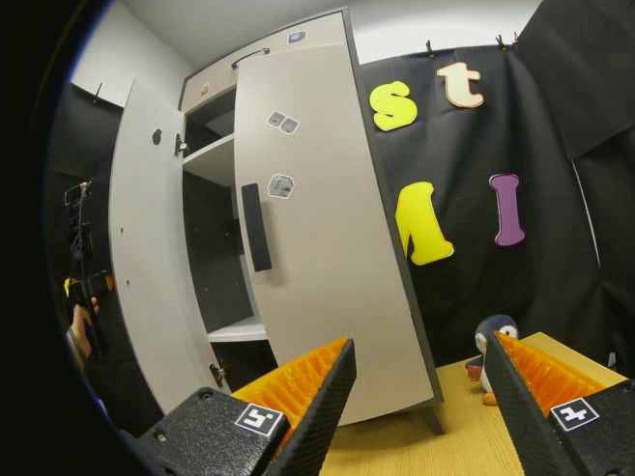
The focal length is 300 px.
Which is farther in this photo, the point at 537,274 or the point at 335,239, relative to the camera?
the point at 537,274

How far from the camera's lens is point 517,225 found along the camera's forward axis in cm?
83.1

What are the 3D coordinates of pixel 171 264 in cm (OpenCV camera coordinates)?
(-32.4, 5.9, 55.5)

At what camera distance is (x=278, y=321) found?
0.44 metres

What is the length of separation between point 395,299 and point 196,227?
1.715ft

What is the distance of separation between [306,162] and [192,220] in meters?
0.38

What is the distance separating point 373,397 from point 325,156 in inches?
17.86

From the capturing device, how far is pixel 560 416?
4.5cm

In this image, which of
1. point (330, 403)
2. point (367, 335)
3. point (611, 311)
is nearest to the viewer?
point (330, 403)

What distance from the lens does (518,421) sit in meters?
0.07

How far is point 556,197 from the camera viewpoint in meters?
0.78

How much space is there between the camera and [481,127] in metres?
0.88

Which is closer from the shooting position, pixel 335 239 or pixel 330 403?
pixel 330 403

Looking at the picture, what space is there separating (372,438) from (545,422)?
20.96 inches

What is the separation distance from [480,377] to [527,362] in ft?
1.85

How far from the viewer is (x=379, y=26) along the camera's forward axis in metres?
1.05

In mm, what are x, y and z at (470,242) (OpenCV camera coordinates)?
(502, 19, 879)

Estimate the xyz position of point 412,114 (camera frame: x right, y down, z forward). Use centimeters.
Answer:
(32.0, -52.8, 95.9)

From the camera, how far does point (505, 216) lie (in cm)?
84.6

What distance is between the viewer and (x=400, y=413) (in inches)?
19.62

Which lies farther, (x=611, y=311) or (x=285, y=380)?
(x=611, y=311)

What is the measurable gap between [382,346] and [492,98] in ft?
3.57

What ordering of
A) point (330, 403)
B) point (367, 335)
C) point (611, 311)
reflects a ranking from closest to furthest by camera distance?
point (330, 403), point (367, 335), point (611, 311)
